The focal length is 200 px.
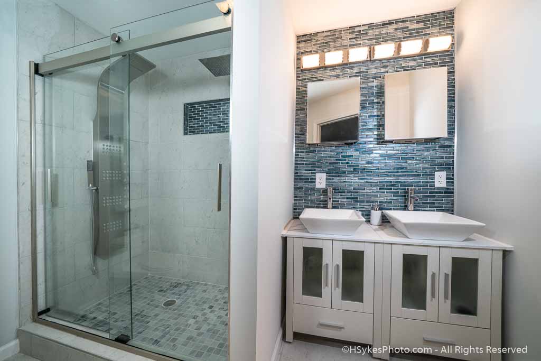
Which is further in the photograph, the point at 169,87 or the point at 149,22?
the point at 169,87

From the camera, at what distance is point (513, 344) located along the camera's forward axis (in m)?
1.23

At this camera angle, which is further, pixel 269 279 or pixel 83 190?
pixel 83 190

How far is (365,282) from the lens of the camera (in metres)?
1.42

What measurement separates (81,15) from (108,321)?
7.50 feet

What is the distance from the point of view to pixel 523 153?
3.82ft

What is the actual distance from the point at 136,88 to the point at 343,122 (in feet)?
5.62

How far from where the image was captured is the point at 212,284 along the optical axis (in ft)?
5.02

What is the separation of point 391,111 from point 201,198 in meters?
1.82

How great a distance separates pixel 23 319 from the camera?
1.40 m

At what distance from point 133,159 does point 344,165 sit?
1780 mm

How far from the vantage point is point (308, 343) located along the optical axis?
1.54 m

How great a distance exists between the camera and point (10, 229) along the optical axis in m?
1.37

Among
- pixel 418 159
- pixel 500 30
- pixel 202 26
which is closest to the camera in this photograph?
pixel 202 26

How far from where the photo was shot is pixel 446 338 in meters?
1.32

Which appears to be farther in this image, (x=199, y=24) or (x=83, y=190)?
(x=83, y=190)

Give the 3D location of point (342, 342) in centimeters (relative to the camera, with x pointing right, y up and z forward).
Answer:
(54, -123, 154)

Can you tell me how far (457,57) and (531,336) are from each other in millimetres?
2034

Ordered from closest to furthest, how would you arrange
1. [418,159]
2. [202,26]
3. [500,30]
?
[202,26], [500,30], [418,159]

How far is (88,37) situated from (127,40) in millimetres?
655

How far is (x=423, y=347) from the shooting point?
1.35 metres

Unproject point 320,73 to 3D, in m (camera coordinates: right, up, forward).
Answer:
(0.50, 1.08, 2.03)

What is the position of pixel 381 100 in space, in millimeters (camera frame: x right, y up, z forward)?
(1046, 755, 1905)
